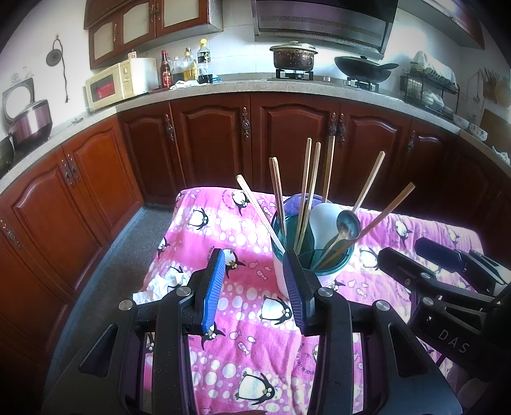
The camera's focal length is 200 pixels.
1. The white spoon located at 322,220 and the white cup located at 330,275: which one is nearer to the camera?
The white cup
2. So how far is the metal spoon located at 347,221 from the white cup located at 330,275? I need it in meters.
0.072 meters
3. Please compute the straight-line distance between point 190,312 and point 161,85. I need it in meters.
1.356 meters
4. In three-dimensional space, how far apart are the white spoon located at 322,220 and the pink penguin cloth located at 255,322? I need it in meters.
0.190 meters
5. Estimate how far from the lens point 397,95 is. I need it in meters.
0.989 meters
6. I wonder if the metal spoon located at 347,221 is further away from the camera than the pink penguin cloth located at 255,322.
No
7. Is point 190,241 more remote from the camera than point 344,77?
No
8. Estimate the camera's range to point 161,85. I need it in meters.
0.982 meters
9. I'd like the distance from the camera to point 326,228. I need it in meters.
0.280 meters
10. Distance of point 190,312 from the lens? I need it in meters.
0.072 meters
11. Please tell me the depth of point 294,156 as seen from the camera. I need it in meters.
0.916 meters
